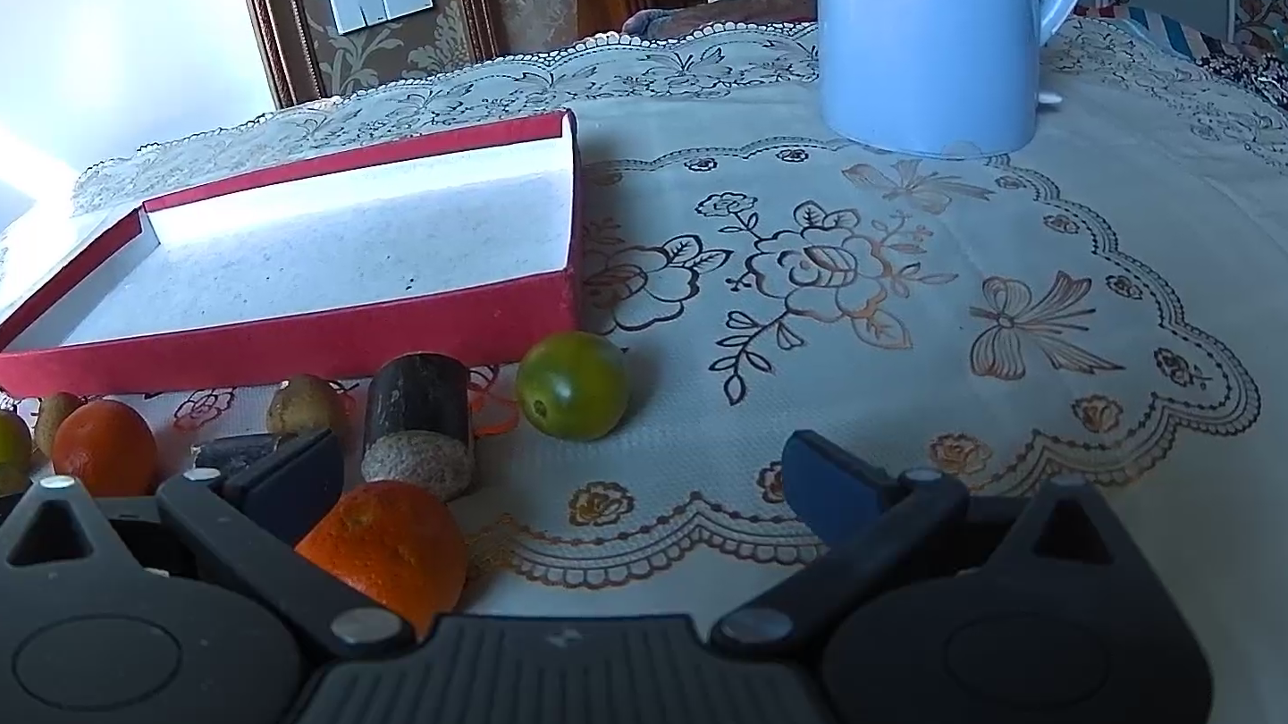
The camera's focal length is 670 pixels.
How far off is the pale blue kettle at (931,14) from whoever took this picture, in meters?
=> Around 0.32 meters.
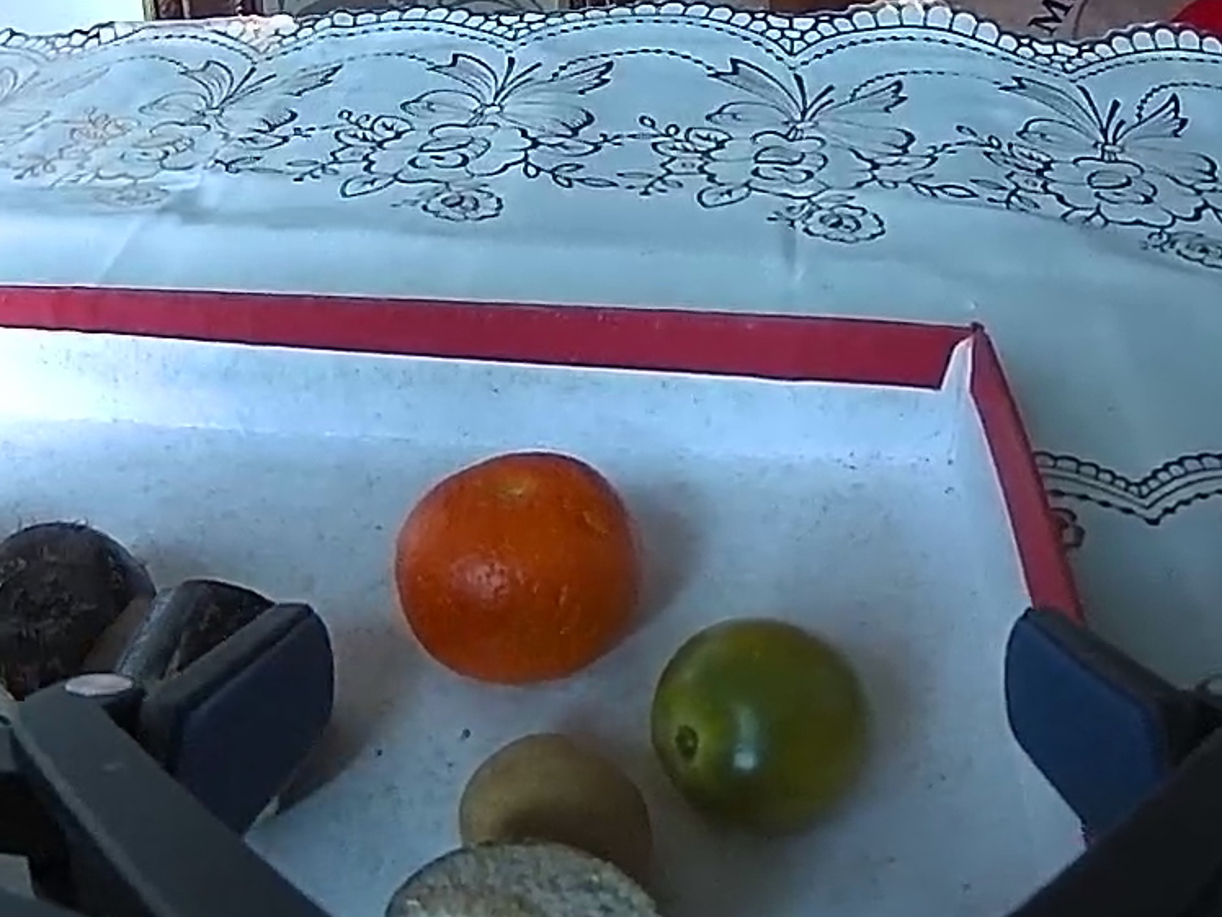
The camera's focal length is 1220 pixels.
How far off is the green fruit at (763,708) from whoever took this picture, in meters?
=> Around 0.18 meters.
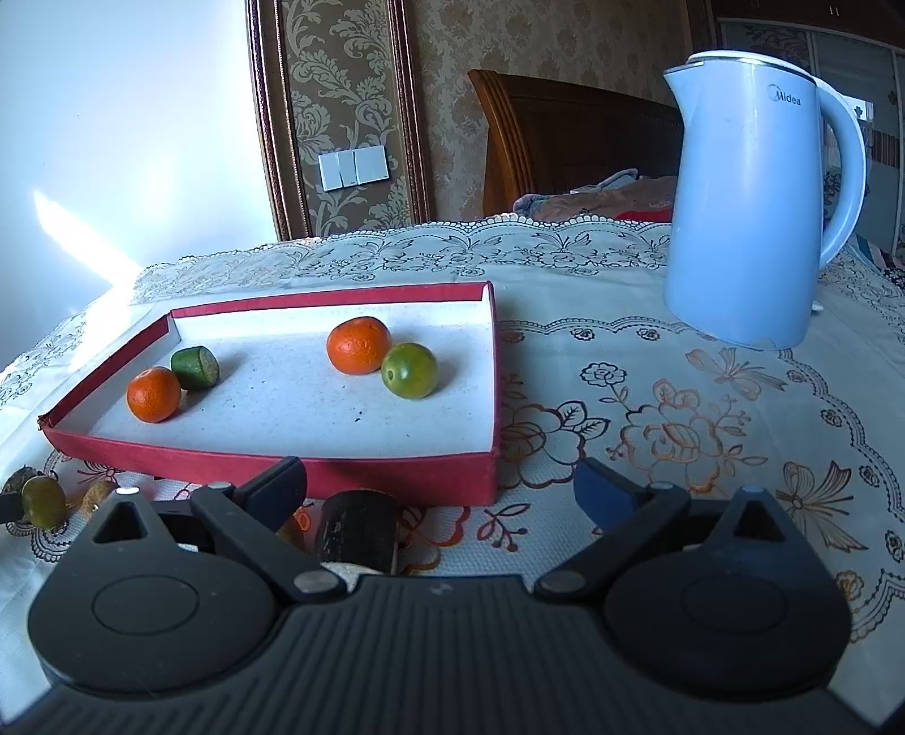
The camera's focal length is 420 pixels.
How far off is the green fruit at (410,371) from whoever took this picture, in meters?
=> Around 0.25 meters.
